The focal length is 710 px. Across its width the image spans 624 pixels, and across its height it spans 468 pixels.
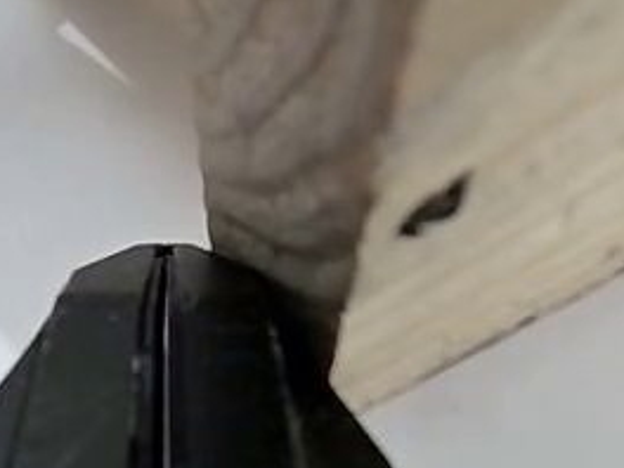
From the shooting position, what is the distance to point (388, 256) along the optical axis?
0.072 meters

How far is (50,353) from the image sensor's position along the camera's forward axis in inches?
2.57

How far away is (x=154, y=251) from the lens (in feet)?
0.273

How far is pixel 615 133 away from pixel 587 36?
16 millimetres

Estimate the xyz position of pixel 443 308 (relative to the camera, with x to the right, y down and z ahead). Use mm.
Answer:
(15, 9, 88)

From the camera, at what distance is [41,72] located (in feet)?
0.465

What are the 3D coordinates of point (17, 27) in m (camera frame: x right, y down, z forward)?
(-0.066, -0.047, 0.151)

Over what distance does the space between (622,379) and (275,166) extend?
64 millimetres

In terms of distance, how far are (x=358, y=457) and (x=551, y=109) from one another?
3.6 centimetres

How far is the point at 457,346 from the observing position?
0.336ft

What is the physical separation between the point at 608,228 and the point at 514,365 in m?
0.024

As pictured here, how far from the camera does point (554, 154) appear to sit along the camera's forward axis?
3.01 inches

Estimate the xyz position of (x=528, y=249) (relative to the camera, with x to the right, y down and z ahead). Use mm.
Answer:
(24, 2, 88)

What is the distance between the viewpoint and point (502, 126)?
0.226ft

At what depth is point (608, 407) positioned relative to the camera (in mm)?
106

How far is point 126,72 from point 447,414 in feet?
0.291

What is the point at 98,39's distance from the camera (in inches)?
5.84

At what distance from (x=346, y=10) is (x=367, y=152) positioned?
1.2 cm
